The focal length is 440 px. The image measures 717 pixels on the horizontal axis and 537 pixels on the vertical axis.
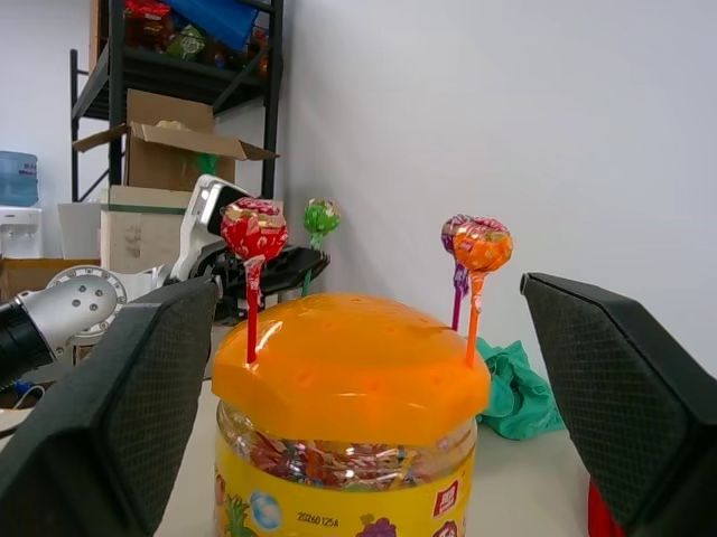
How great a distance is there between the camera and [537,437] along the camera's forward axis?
1.952 ft

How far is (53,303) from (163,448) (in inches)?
13.04

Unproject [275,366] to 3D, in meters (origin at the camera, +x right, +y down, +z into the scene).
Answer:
(-0.035, 0.045, 0.201)

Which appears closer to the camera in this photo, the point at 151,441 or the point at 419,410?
the point at 151,441

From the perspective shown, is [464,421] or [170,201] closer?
[464,421]

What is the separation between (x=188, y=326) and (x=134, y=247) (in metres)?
0.981

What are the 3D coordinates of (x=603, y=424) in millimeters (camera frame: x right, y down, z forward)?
(41, 26, 72)

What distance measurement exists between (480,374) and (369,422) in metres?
0.063

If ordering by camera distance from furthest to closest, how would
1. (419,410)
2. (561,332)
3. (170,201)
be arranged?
(170,201), (419,410), (561,332)

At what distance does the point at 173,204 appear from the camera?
0.996 m

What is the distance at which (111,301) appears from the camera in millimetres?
352

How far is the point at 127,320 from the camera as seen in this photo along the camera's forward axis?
0.238ft

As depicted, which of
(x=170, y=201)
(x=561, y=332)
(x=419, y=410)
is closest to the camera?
(x=561, y=332)

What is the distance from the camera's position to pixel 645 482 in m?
0.063

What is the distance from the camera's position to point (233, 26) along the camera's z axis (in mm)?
1214

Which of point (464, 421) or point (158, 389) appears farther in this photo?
point (464, 421)

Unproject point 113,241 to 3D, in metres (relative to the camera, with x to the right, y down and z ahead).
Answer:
(-0.508, -0.055, 0.935)

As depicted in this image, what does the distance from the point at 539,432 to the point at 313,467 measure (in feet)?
1.701

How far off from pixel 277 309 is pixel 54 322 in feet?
0.651

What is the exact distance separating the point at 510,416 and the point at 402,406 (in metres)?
0.422

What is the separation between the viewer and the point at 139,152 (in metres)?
0.954

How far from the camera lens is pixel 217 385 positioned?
8.64 inches

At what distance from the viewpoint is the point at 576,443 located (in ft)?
0.265
